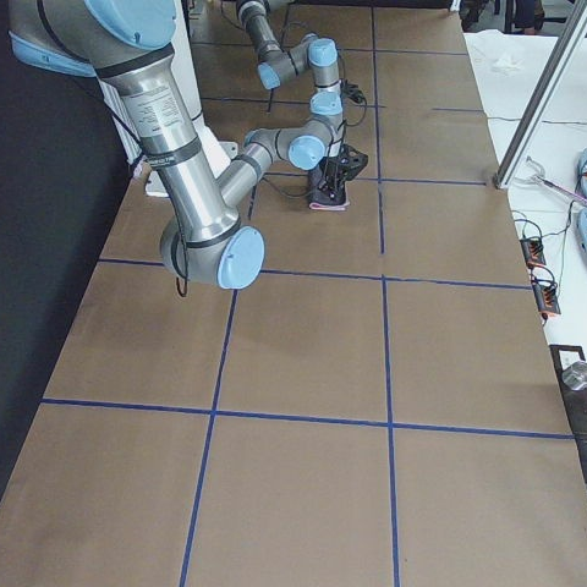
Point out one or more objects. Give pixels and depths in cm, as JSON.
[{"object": "small metal cup", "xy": [577, 376], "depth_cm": 107.8}, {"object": "reacher grabber stick", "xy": [539, 177], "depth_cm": 159.9}, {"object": "crumpled white tissue", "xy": [504, 65], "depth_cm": 203.8}, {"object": "orange black connector box", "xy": [532, 248], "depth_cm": 137.7}, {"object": "aluminium frame post", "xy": [576, 18], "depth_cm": 102.0}]
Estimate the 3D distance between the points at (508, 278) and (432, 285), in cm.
21.2
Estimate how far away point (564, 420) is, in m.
1.016
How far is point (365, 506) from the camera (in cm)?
91.1
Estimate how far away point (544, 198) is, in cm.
156.2
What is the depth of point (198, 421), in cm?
100.9
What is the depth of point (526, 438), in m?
0.987
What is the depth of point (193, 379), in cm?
106.7
